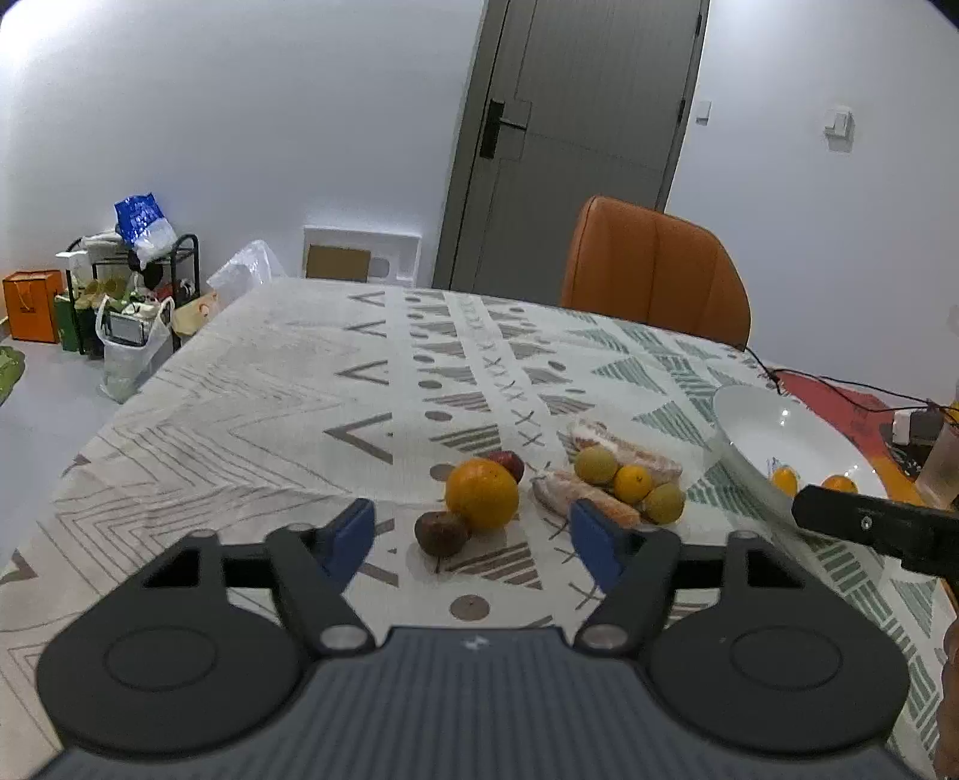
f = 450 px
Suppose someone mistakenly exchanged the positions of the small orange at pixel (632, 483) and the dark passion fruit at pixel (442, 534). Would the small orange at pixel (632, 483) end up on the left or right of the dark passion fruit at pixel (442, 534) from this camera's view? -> left
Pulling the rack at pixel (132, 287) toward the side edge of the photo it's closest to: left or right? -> left
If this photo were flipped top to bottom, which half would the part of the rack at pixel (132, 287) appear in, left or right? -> left
